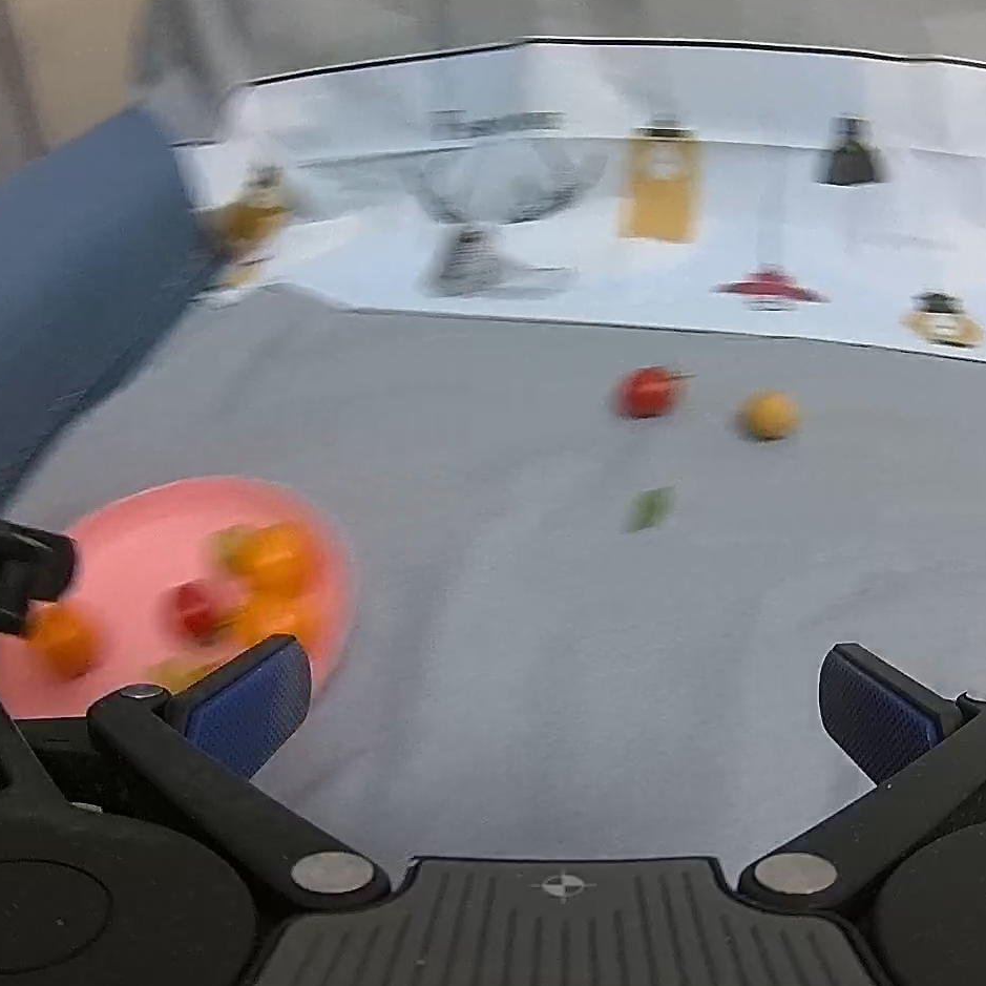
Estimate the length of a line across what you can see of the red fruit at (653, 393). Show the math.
Real span ≈ 4.1 cm
Opposite edges: (614, 393), (680, 393)
Apparent span = 680 − 614 = 66 px
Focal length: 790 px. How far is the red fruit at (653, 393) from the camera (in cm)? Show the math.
Distance from the camera = focal length × real span ÷ apparent span = 790 × 4.1 ÷ 66 = 49.1 cm
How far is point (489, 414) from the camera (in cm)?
49.9
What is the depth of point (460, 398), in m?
0.514
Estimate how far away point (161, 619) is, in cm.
36.6
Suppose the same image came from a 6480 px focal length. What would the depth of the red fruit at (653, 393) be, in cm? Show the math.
Distance from the camera = focal length × real span ÷ apparent span = 6480 × 4.1 ÷ 66 = 402.5 cm
